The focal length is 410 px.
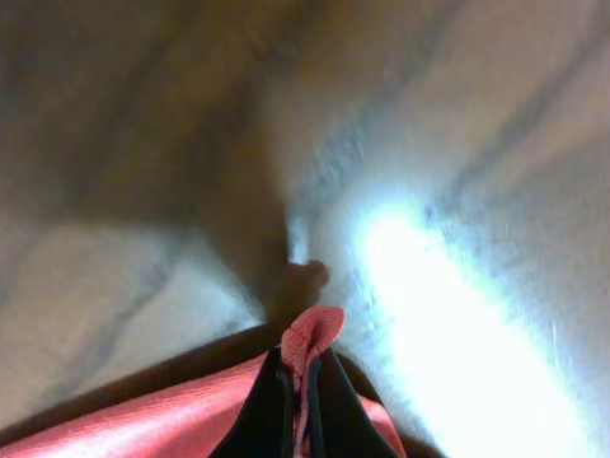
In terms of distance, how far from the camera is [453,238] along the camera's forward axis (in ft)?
0.289

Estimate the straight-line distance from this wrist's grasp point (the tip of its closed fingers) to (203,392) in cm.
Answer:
2.6

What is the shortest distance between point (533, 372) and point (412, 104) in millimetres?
86

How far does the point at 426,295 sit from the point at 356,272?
1.9cm

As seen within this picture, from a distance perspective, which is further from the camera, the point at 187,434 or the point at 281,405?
the point at 187,434

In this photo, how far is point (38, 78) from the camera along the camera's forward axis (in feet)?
0.215

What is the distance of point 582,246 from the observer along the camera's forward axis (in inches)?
3.63

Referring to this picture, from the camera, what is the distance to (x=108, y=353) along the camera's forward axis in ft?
0.324

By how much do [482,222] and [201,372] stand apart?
76 mm

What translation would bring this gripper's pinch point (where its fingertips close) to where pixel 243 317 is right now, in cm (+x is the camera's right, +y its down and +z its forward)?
(-1.3, -1.4, 0.1)

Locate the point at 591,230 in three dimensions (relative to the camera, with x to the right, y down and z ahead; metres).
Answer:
(0.062, 0.000, 0.090)

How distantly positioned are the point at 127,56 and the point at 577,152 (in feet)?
0.273

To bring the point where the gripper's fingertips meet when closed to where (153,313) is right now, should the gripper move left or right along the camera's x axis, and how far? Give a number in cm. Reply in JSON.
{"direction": "left", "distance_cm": 3.3}

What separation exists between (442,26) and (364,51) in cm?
1.3

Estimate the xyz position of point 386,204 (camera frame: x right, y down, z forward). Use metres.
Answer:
(0.016, -0.005, 0.082)

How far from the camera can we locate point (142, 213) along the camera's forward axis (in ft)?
0.261

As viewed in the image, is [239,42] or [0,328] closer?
[239,42]

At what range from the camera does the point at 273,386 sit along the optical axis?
74 millimetres

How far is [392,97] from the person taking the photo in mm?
71

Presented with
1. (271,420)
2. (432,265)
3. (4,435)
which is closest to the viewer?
(271,420)

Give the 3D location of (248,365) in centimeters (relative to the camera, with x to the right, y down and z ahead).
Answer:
(-1.4, 3.4, 10.2)

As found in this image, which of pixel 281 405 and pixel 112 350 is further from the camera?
pixel 112 350

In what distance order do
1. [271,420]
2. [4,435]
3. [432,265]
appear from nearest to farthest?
[271,420] → [432,265] → [4,435]

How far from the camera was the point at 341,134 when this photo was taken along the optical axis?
0.243 feet

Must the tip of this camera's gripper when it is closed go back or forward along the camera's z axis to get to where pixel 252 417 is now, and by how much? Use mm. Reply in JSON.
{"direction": "back", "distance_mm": 32}

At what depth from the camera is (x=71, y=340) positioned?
0.096 metres

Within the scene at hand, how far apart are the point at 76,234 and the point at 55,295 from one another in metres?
0.018
